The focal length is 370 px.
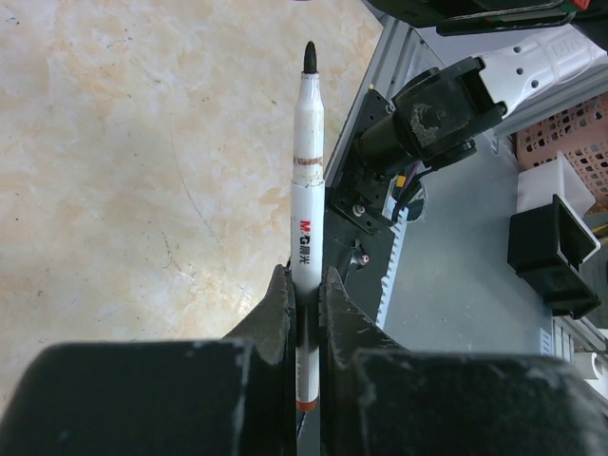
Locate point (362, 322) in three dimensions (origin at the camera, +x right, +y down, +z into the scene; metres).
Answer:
(0.013, 0.023, 0.089)

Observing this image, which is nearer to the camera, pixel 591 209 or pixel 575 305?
pixel 575 305

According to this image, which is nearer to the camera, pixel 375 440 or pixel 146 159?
pixel 375 440

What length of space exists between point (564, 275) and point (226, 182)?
0.53 meters

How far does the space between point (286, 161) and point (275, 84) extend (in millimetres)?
90

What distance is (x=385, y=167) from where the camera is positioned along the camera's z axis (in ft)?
1.38

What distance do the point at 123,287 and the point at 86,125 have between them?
0.12 meters

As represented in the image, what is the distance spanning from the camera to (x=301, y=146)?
9.9 centimetres

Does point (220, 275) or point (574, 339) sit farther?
point (574, 339)

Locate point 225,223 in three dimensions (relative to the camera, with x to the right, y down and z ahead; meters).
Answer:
(-0.071, -0.004, 0.316)

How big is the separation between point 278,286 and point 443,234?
0.43 m

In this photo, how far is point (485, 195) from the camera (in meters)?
0.61

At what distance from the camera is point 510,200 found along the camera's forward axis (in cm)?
66.8

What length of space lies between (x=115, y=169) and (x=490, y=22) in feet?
0.84

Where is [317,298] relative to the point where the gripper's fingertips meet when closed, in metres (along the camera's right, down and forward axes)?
(0.002, 0.001, -0.042)

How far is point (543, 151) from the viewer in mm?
696

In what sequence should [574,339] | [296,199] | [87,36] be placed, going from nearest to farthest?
1. [296,199]
2. [87,36]
3. [574,339]

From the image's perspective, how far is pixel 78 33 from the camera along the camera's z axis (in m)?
0.28

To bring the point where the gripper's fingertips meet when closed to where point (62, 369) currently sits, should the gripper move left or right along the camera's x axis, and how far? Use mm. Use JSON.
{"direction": "left", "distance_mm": 23}

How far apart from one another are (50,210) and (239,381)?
265 mm

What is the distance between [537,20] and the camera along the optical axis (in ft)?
0.35

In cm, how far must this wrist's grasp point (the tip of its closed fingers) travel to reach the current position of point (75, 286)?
17.7

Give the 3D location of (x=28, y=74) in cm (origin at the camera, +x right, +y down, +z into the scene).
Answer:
(-19.4, -10.7, 25.4)

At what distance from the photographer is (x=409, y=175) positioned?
18.40 inches

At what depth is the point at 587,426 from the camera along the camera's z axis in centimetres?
3.0

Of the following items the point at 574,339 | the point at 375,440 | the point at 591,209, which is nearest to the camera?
the point at 375,440

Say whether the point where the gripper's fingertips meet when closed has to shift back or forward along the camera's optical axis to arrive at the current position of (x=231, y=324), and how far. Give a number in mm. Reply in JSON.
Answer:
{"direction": "forward", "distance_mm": 147}
